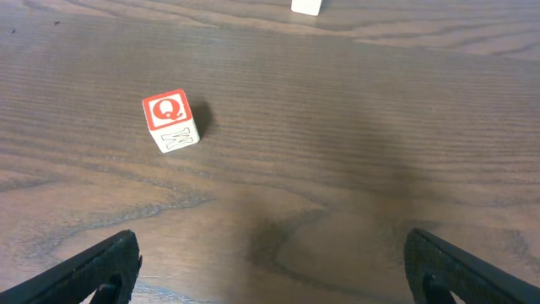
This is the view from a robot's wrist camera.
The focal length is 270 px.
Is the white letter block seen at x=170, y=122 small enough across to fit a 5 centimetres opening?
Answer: Yes.
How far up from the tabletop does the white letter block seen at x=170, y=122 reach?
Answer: Roughly 3.0 centimetres.
